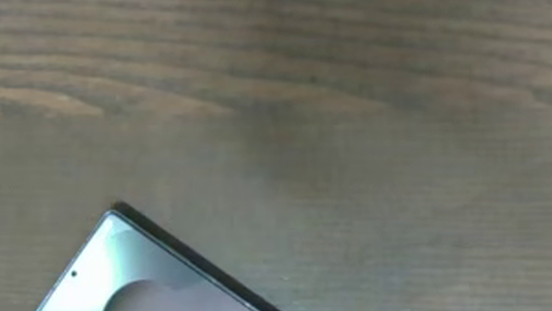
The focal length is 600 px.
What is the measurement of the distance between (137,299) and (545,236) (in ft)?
0.709

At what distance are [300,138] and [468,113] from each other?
9.4 centimetres

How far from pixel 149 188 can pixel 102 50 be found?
0.086m

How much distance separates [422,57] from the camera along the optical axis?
0.335 metres

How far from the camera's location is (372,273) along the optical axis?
313 mm

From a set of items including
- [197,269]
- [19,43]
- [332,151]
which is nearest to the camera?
[197,269]

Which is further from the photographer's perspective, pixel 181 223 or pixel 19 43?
pixel 19 43

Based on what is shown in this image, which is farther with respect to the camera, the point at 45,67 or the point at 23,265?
the point at 45,67

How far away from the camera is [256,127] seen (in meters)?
0.332

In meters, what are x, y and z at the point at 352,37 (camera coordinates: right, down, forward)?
(0.044, -0.067, 0.340)

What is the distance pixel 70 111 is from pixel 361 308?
0.634 ft

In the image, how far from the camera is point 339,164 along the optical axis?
0.326 m

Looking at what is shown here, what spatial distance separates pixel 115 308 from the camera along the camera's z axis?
308 mm

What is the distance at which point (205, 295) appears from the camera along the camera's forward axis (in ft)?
1.004

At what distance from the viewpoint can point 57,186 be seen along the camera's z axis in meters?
0.332

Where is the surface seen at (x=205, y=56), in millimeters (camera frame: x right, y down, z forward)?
(-40, -56, 343)

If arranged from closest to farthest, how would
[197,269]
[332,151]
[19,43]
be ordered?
1. [197,269]
2. [332,151]
3. [19,43]

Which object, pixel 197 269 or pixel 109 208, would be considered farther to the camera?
pixel 109 208

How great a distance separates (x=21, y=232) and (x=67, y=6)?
0.434 ft

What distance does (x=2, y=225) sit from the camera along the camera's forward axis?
0.330 m

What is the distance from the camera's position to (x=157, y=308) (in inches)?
12.06

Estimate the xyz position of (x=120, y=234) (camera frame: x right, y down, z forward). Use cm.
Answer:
(-8.1, 4.1, 31.4)

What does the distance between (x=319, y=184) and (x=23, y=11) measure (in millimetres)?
200
